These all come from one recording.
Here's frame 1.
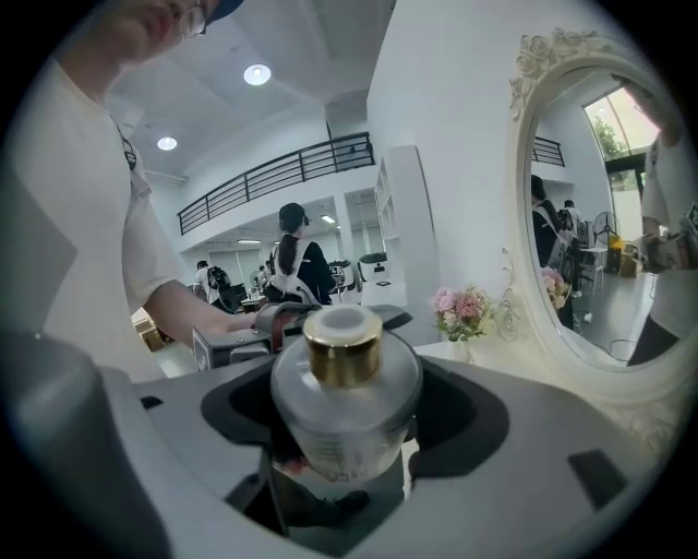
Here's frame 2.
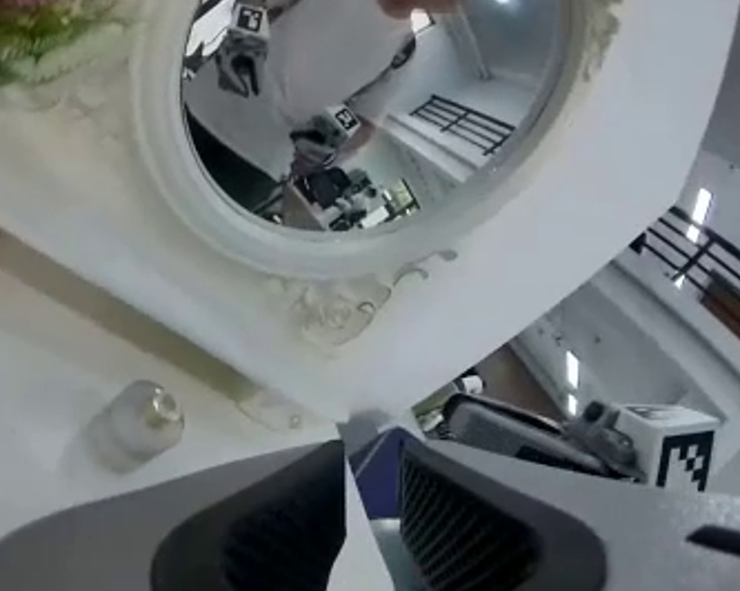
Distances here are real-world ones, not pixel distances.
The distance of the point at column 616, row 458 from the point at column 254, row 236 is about forty-three centimetres.
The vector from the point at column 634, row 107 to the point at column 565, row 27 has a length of twenty-seven centimetres.
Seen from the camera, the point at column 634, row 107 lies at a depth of fifty centimetres.
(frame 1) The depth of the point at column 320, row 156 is three hundred sixteen centimetres.
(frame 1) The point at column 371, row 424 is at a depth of six centimetres.
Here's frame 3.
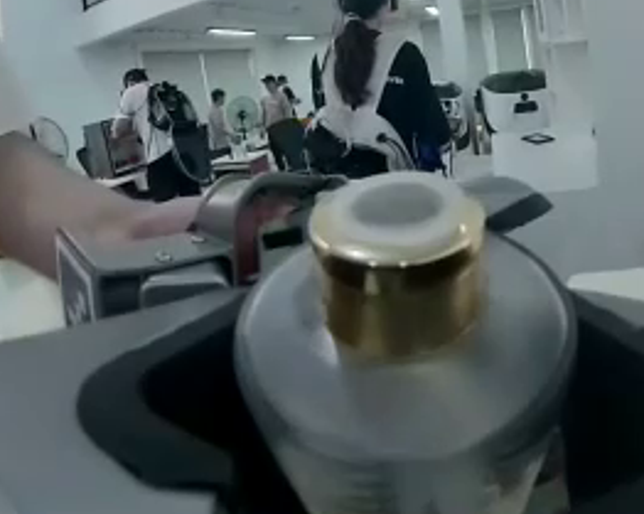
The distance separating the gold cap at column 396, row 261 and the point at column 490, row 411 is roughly four centimetres.
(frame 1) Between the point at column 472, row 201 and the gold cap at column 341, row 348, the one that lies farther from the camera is the point at column 472, row 201.
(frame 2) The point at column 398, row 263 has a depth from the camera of fifty-three centimetres.
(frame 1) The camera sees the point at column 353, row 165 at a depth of three hundred fourteen centimetres.
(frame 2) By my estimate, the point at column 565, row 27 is thirty-seven centimetres from the camera.
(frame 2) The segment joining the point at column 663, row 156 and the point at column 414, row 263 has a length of seventy-eight centimetres.
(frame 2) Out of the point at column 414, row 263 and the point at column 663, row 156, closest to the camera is the point at column 414, row 263.
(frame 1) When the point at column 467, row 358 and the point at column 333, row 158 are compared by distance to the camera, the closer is the point at column 467, row 358.
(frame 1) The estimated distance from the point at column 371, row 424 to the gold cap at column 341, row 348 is four centimetres.
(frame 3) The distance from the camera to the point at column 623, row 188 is ninety-seven centimetres.
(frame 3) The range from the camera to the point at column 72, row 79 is five hundred five centimetres.
